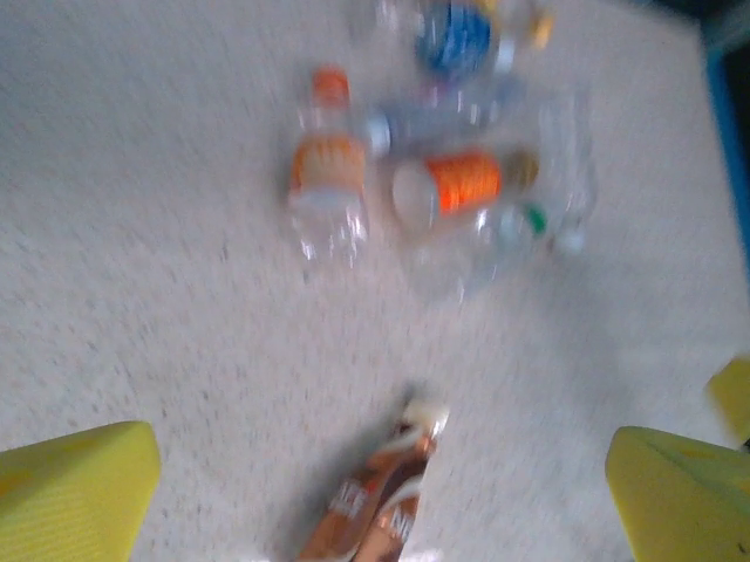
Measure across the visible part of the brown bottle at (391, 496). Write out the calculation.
Physical span ≈ 5.0 cm
Endpoints: (352, 473), (416, 510)
Apparent span = √((416 − 352)² + (510 − 473)²) = 74 px
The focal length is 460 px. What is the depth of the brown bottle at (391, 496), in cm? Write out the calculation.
Distance from the camera = focal length × physical span / apparent span = 460 × 5.0 / 74 = 31.1 cm
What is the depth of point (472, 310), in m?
0.427
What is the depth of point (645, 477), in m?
0.081
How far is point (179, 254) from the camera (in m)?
0.329
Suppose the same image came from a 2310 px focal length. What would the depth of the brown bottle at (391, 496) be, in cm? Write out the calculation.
Distance from the camera = focal length × physical span / apparent span = 2310 × 5.0 / 74 = 156.1 cm
